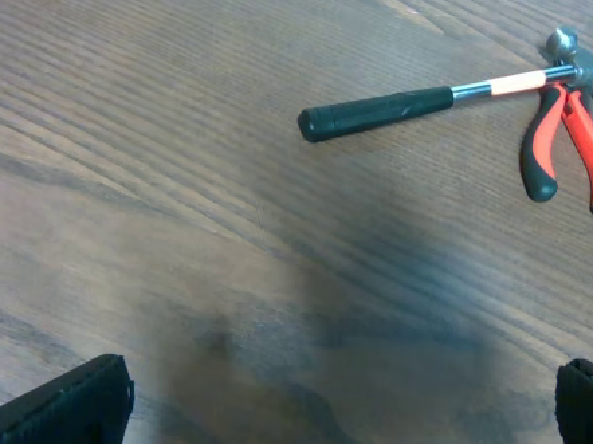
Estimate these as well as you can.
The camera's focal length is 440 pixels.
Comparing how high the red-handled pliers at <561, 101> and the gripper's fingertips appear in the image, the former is higher.
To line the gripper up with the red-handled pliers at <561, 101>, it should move 4.8 in to the right and 1.1 in up.
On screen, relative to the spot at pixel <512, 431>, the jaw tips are higher.
